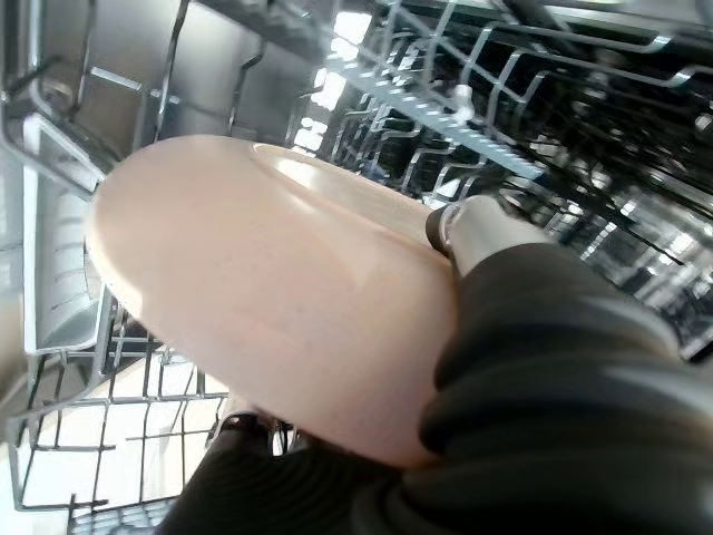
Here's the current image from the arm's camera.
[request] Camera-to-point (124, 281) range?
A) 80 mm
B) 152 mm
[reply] A
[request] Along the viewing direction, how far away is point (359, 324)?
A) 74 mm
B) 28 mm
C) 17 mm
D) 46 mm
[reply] A
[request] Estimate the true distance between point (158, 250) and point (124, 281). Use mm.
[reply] 10 mm.
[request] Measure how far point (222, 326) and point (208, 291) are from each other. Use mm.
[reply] 9 mm.
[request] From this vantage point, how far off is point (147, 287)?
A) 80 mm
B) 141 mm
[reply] A
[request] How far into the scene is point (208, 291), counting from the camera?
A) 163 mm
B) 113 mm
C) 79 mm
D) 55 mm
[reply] C
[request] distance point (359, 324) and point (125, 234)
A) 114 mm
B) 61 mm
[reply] B
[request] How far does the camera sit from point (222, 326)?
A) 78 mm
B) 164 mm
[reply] A
